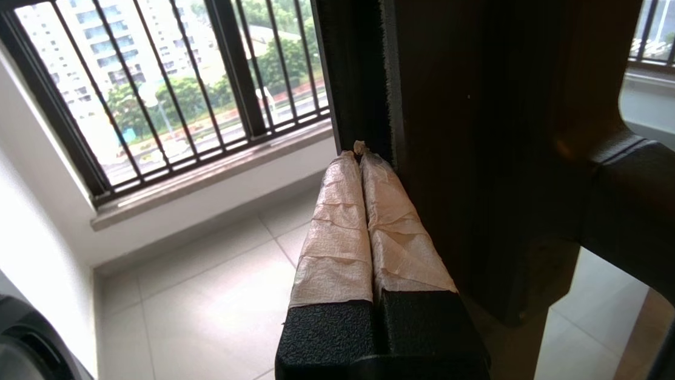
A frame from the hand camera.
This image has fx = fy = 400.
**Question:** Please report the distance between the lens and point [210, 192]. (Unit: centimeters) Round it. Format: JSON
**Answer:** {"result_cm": 178}

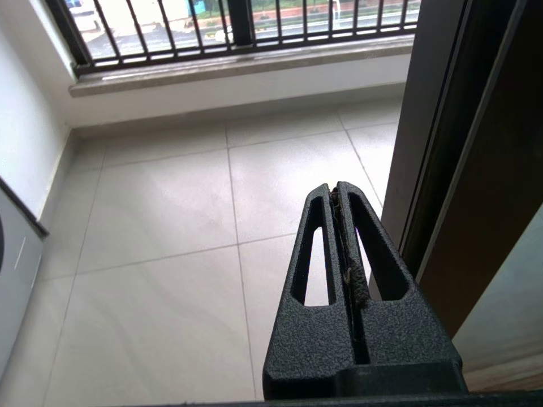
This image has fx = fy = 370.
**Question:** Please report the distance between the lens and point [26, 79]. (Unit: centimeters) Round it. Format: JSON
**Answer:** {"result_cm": 159}

